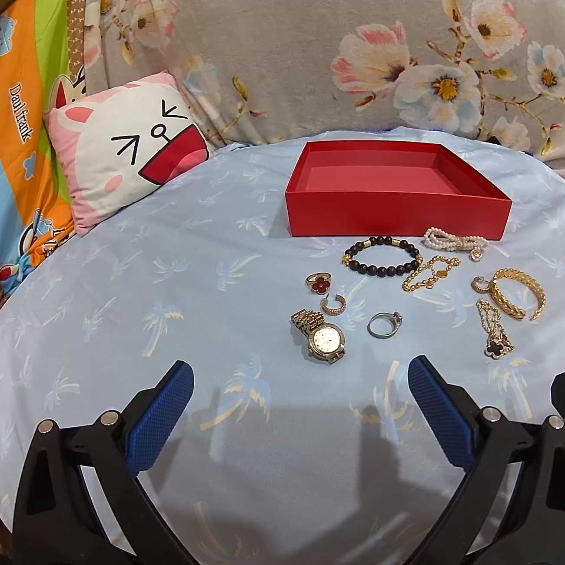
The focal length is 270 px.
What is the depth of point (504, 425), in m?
0.055
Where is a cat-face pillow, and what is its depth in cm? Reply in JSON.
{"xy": [121, 142], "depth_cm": 39.1}
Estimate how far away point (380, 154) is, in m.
0.414
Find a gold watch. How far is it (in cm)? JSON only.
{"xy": [326, 338], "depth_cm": 16.2}
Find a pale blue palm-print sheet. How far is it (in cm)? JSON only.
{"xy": [292, 457], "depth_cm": 11.7}
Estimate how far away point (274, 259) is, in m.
0.248
